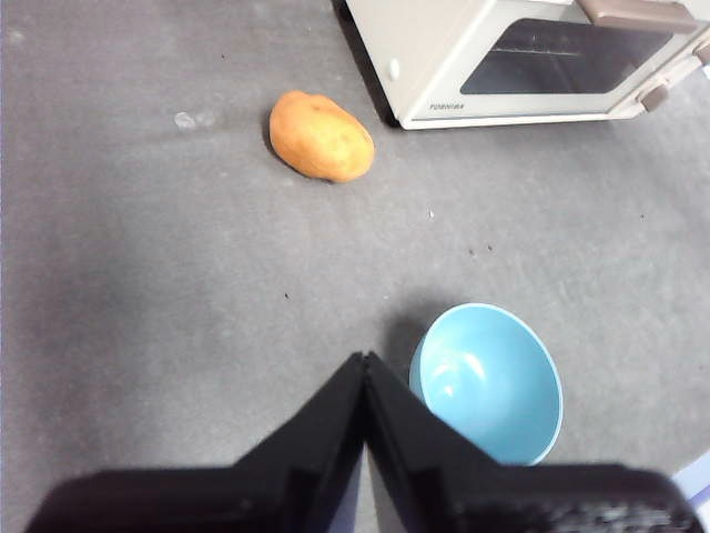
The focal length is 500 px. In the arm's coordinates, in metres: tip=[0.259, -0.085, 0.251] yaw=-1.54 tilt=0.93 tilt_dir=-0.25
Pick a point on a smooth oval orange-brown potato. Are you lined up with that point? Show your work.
Smooth oval orange-brown potato: pixel (314, 133)
Going straight down, the gripper lands at: (232, 492)
Error right in the picture ≈ 0.024 m
Error up in the picture ≈ 0.261 m
Picture right, in the arm's axes = (cos(yaw), sin(yaw)) = (cos(-1.54), sin(-1.54)) = (0.031, -1.000)
Picture up, in the arm's axes = (-sin(yaw), cos(yaw)) = (1.000, 0.031)
Move = error right × picture right + error up × picture up = 0.024 × (0.031, -1.000) + 0.261 × (1.000, 0.031) = (0.262, -0.016) m
New position = tip + move = (0.259, -0.085) + (0.262, -0.016) = (0.521, -0.101) m
Distance to move = √(0.262² + (-0.016)²) = 0.262 m
Lined up (within 0.02 m)? 0.262 ≥ 0.02, so no
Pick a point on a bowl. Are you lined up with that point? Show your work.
Bowl: pixel (482, 371)
Going straight down, the gripper lands at: (232, 492)
Error right in the picture ≈ 0.188 m
Error up in the picture ≈ 0.096 m
Picture right, in the arm's axes = (cos(yaw), sin(yaw)) = (cos(-1.54), sin(-1.54)) = (0.031, -1.000)
Picture up, in the arm's axes = (-sin(yaw), cos(yaw)) = (1.000, 0.031)
Move = error right × picture right + error up × picture up = 0.188 × (0.031, -1.000) + 0.096 × (1.000, 0.031) = (0.102, -0.185) m
New position = tip + move = (0.259, -0.085) + (0.102, -0.185) = (0.361, -0.270) m
Distance to move = √(0.102² + (-0.185)²) = 0.211 m
Lined up (within 0.02 m)? 0.211 ≥ 0.02, so no
